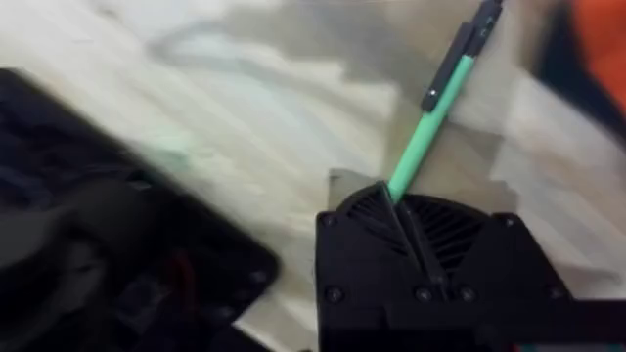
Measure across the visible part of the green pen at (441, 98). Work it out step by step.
Actual size: about 1.6 cm
Endpoints: (427, 90), (452, 104)
Size in pixels = sqrt((452 - 427)^2 + (104 - 90)^2) = 29 px
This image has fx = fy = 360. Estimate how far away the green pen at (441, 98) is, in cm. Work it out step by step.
Distance = focal length * actual size / size in pixels = 360 * 1.6 / 29 = 19.9 cm
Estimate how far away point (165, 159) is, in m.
0.219
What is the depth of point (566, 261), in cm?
21.4
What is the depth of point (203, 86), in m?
0.201
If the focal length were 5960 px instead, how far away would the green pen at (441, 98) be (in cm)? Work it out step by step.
Distance = focal length * actual size / size in pixels = 5960 * 1.6 / 29 = 328.8 cm
